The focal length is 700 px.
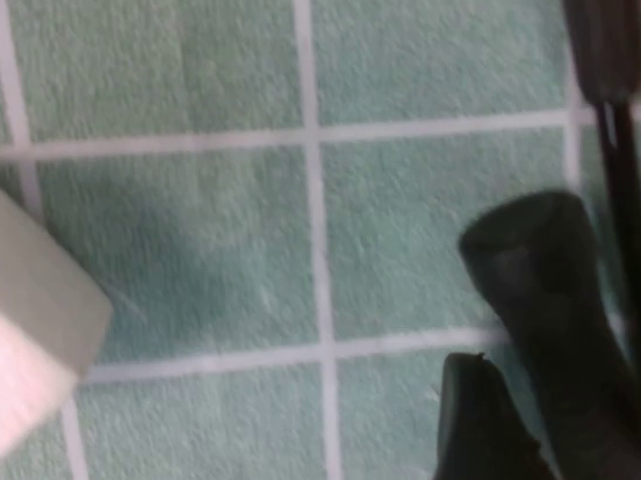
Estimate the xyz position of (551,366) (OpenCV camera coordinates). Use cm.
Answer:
(4.2, 2.3, 12.6)

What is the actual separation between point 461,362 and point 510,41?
0.058 meters

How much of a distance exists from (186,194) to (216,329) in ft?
0.084

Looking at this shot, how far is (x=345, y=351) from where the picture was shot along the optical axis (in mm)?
133

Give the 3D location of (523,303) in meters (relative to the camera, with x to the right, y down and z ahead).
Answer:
(0.036, 0.011, 0.123)

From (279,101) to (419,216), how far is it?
3.3 centimetres

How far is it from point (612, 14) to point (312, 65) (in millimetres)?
51

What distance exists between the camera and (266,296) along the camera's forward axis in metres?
0.130

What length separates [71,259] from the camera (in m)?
0.122

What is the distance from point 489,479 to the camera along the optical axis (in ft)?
0.234

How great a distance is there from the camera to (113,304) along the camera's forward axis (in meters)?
0.127

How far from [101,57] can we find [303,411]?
2.87 inches

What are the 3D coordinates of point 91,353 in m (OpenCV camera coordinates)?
(-0.033, 0.016, 0.102)

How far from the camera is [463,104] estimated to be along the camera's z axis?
0.419 ft

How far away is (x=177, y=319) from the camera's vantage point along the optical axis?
5.06 inches

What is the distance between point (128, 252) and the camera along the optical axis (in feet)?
0.411

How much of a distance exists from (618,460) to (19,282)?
105 mm

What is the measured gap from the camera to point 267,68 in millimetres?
123
